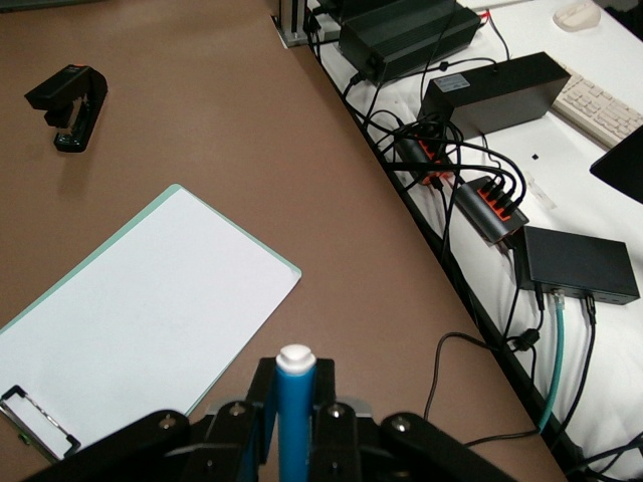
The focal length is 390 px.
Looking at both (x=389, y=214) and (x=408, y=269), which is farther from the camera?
(x=389, y=214)

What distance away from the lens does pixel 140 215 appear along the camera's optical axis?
505 millimetres

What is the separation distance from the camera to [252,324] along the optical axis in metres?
0.451

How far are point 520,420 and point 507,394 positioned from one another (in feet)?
0.095

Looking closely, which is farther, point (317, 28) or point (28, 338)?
point (317, 28)

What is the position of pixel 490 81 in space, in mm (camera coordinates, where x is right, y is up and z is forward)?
(255, 246, 590)

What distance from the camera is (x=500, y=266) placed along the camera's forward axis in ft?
1.744

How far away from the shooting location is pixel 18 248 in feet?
1.532

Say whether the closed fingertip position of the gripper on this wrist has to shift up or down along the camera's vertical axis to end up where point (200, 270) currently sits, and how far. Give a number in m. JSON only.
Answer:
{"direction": "up", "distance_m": 0.026}

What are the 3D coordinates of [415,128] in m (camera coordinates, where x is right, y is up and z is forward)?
(0.134, 0.168, 0.568)

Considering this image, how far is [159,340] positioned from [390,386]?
26.3cm

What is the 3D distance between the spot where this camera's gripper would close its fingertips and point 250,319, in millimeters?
300

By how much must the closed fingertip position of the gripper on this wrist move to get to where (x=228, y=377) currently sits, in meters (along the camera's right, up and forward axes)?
(-0.093, -0.087, 0.258)

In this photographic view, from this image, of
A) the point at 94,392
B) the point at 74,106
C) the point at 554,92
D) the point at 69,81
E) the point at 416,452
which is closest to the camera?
the point at 416,452

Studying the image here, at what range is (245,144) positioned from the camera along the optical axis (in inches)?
22.83

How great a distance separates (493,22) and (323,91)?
443 millimetres

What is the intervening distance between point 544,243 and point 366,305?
259 millimetres

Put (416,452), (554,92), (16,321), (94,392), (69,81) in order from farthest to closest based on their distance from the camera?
(554,92) → (69,81) → (16,321) → (94,392) → (416,452)

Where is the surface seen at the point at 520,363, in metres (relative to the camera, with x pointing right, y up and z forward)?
(0.240, -0.147, 0.470)

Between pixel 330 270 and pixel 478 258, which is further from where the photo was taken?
pixel 478 258

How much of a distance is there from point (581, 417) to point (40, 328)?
0.619 metres

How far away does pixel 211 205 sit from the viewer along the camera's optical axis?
0.524m

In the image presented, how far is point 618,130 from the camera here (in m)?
0.654

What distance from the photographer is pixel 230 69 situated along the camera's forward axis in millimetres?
654

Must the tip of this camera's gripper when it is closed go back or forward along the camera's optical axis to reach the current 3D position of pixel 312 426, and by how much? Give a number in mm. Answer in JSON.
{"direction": "back", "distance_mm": 40}

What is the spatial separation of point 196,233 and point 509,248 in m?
0.422

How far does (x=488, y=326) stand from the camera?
1.603ft
